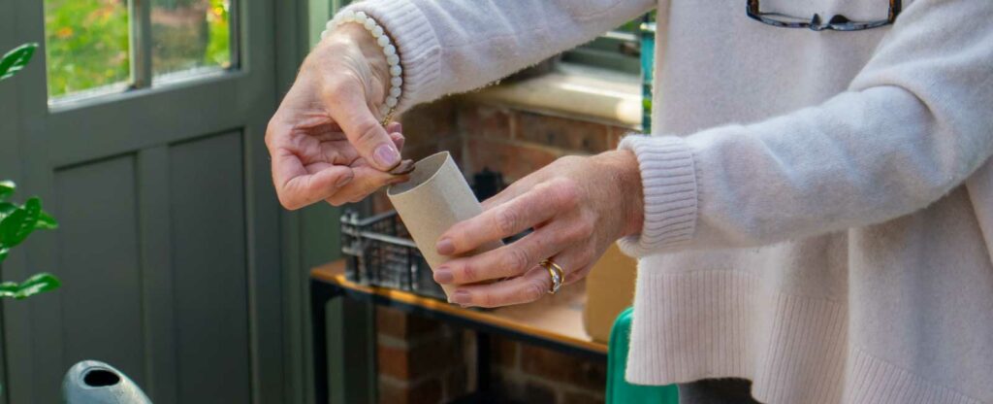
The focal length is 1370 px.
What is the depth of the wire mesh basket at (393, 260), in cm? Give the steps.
Endpoints: (342, 212), (445, 299)
Actual span ≈ 25.2 cm
Span in pixels = √((445 − 342)² + (299 − 212)²) = 135 px
Distance = focal length × actual span ÷ span in pixels = 1370 × 25.2 ÷ 135 = 255.7 cm
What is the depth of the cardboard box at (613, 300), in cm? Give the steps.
Endpoints: (614, 245), (604, 343)
Actual span ≈ 16.2 cm
Span in pixels = √((614 − 604)² + (343 − 245)²) = 99 px
Distance = focal length × actual span ÷ span in pixels = 1370 × 16.2 ÷ 99 = 224.2 cm
